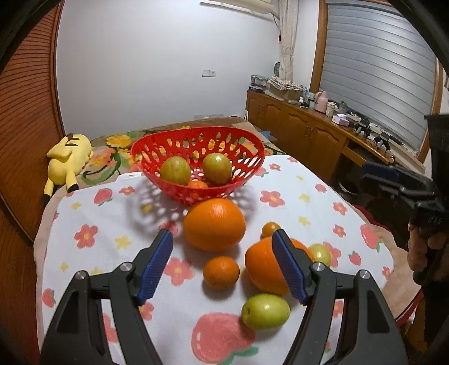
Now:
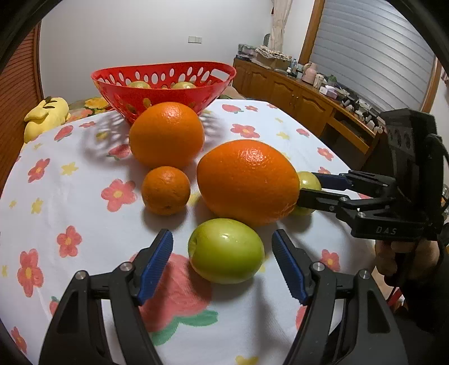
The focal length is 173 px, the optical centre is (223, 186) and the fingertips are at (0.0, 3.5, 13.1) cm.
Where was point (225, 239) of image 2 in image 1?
[267, 309]
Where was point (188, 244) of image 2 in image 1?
[243, 311]
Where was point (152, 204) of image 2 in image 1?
[214, 286]
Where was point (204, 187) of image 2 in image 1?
[250, 270]
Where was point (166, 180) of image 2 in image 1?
[224, 270]
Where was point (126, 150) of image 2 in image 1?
[174, 227]
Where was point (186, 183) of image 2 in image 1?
[237, 269]
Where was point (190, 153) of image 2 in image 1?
[235, 241]
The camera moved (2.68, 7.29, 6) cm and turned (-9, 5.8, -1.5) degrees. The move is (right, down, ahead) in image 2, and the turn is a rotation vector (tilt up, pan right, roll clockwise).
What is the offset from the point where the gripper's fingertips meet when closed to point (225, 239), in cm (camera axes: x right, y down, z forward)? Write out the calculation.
Same point in image 1: (267, 309)
Lens distortion: too large to triangulate
Depth by eye ≈ 10.5 cm
Right of the camera = (x - centre x) × depth / focal length = (225 - 223) × 10.5 / 173 = 0.1 cm
Down from the camera = (y - centre y) × depth / focal length = (239 - 186) × 10.5 / 173 = 3.2 cm
From the fingertips = (right, down, depth) - fingertips = (0.1, 3.2, 10.5) - (0.0, 3.5, 13.1) = (0.1, -0.3, -2.6) cm
Between the fingers? yes
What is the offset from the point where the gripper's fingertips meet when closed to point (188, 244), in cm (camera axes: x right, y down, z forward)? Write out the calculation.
Same point in image 1: (243, 311)
Lens distortion: too large to triangulate
Depth by eye ≈ 12.0 cm
Right of the camera ≈ -2.5 cm
Down from the camera ≈ 4.3 cm
From the fingertips = (right, down, depth) - fingertips = (-2.5, 4.3, 12.0) - (0.0, 3.5, 13.1) = (-2.5, 0.8, -1.1) cm
Between the fingers? maybe
